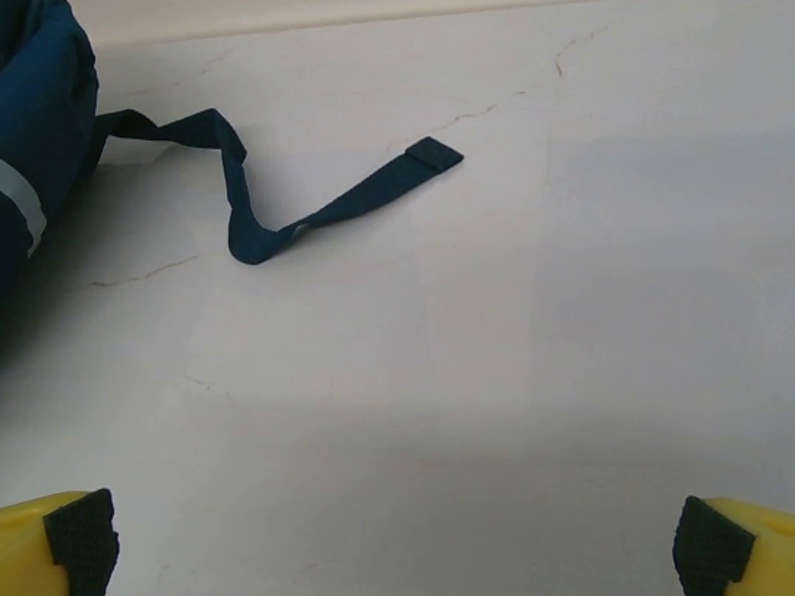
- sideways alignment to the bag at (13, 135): 13.9 centimetres left
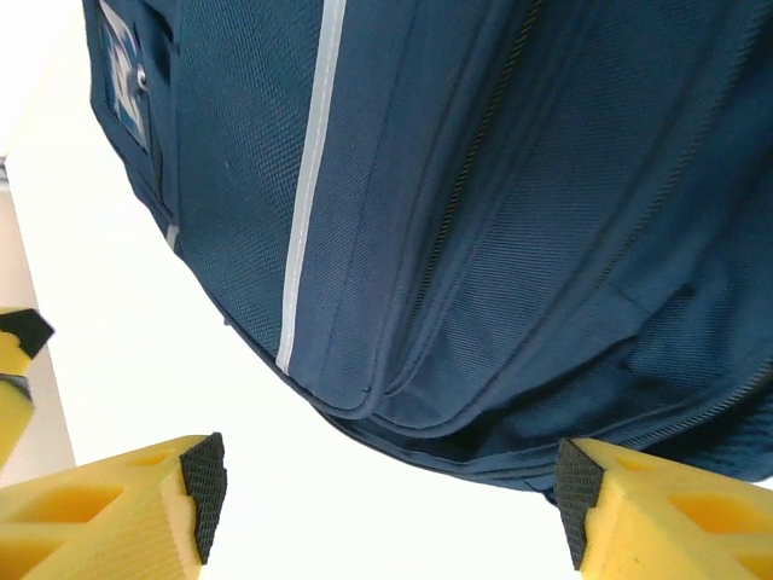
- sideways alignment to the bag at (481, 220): 2.5 centimetres right
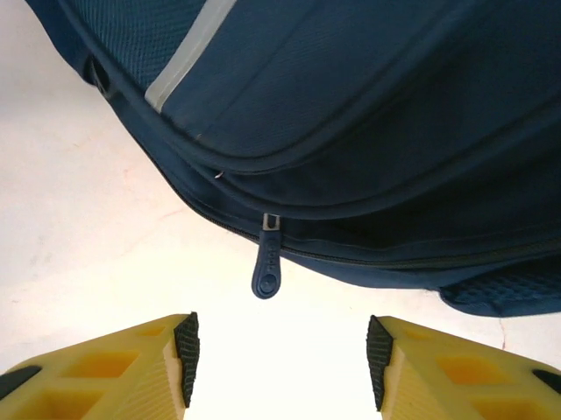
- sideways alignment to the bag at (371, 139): 2.7 centimetres right
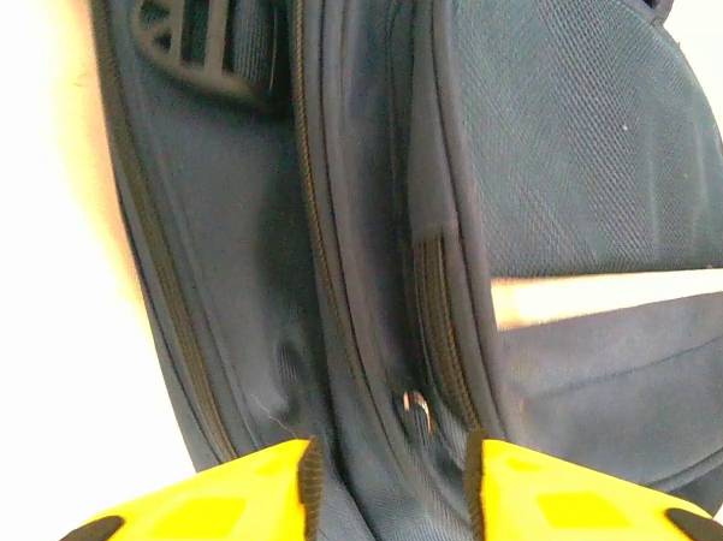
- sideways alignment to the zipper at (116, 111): 7.0 centimetres left
